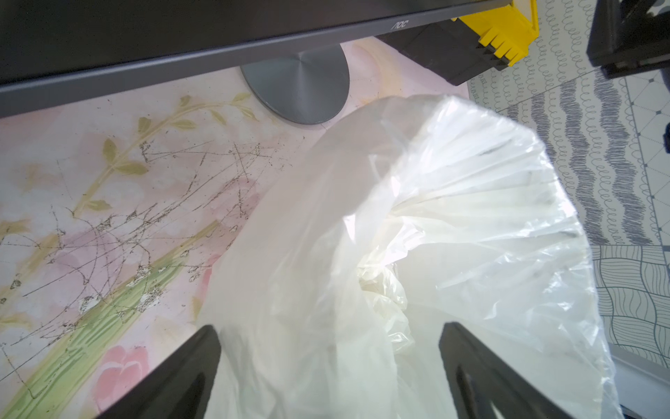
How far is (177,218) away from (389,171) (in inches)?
11.75

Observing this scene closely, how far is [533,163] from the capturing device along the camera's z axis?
0.467 ft

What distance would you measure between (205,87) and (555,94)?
0.77m

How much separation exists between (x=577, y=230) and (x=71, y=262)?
452mm

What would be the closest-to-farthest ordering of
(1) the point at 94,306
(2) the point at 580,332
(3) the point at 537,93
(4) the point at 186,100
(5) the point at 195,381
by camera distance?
(5) the point at 195,381 < (2) the point at 580,332 < (1) the point at 94,306 < (4) the point at 186,100 < (3) the point at 537,93

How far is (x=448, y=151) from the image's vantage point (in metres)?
0.12

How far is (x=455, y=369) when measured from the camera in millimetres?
88

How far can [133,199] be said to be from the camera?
0.28 metres

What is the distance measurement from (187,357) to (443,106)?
130mm

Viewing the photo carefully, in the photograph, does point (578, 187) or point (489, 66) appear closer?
point (489, 66)

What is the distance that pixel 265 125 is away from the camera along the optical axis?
357 millimetres

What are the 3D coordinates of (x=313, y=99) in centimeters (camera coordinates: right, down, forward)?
(-3.1, -16.5, 38.9)

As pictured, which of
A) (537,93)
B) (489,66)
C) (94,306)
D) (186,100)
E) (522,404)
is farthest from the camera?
(537,93)

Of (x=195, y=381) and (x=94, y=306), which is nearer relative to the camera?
(x=195, y=381)

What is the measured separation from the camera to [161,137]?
29.6 cm

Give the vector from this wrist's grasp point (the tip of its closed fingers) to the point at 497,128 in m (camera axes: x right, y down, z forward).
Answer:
(0.088, -0.089, 0.030)

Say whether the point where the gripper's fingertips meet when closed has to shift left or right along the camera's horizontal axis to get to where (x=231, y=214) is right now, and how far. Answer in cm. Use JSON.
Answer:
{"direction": "left", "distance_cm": 13.8}

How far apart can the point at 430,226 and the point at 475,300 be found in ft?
0.23

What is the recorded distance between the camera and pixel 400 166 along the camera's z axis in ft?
0.29

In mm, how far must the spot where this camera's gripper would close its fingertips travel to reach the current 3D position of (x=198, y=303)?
266

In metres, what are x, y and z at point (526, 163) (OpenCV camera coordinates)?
(0.118, -0.024, 0.142)

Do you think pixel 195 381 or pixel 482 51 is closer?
pixel 195 381

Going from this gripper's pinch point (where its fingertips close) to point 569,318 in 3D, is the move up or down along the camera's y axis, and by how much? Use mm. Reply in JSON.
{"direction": "down", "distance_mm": 26}

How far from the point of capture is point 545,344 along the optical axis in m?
0.18

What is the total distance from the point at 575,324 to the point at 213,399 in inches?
9.20

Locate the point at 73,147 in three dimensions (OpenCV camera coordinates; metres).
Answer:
(-0.284, -0.060, 0.257)

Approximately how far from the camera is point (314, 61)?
1.301ft
